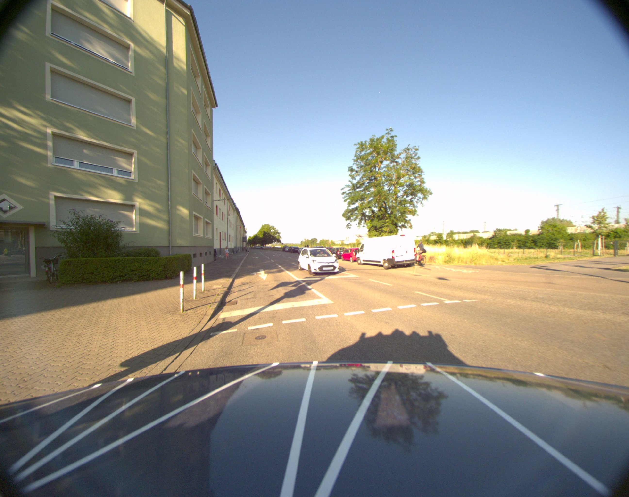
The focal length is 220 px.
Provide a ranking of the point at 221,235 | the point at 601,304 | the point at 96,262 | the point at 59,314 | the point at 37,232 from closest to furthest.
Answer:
the point at 59,314 < the point at 601,304 < the point at 96,262 < the point at 37,232 < the point at 221,235

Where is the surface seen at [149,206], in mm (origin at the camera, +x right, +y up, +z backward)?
(-9650, 2602, -12853)

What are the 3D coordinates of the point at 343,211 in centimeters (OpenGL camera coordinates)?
(373, 527, -2975)

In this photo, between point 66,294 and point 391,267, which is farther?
point 391,267

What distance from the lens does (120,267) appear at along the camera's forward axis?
30.0 feet

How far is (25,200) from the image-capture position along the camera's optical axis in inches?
372

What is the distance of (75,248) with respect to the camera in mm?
8956

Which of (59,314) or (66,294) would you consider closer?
(59,314)

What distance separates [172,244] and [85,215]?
3.97 m

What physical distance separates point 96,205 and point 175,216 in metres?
3.55

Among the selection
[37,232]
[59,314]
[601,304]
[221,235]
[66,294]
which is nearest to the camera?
[59,314]

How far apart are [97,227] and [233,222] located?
1661 inches

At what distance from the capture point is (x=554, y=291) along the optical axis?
27.1 feet

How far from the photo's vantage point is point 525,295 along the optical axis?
24.7ft

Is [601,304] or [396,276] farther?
[396,276]

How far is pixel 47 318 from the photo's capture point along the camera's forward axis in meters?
5.28

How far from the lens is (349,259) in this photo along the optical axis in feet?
76.7

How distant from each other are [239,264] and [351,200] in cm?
1553

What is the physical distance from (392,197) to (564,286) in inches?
679

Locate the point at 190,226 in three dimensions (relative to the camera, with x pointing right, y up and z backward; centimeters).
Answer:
(-848, 163, -1491)

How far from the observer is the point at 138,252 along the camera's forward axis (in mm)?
11055

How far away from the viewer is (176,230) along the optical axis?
13.9 meters

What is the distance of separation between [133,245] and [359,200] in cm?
2146
